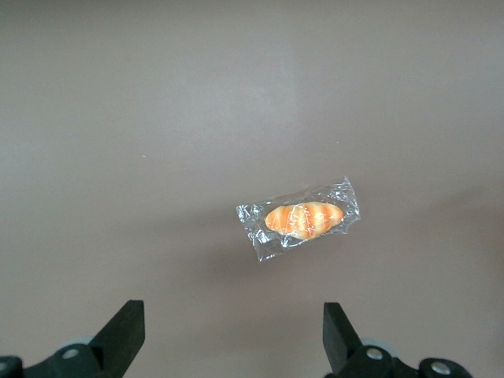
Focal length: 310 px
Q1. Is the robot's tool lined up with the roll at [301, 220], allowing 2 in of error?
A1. Nope.

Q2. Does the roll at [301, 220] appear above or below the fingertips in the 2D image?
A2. Above.

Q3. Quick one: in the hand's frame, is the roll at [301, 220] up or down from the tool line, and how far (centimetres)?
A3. down: 5.3

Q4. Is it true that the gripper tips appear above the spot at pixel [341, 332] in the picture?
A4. Yep.

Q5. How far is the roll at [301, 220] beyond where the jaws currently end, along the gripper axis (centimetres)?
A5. 35.5

